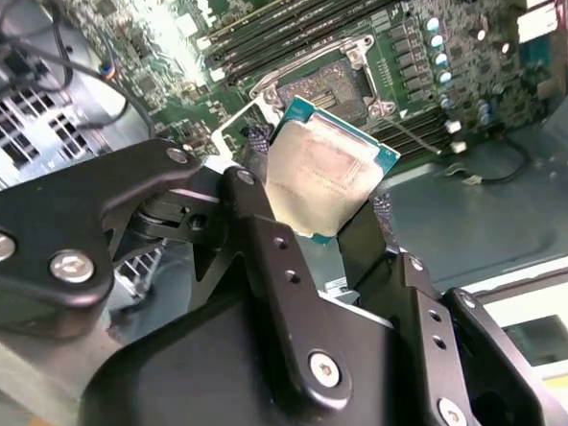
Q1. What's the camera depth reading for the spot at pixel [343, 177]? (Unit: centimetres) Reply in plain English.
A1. Close to 14.2cm.

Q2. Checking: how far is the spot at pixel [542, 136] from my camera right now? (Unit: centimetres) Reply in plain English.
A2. I'd say 26.8cm.

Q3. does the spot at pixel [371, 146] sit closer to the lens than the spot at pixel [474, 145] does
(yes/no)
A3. yes

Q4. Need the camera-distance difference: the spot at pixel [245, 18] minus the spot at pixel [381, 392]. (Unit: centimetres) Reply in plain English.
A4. Looks like 19.6cm.

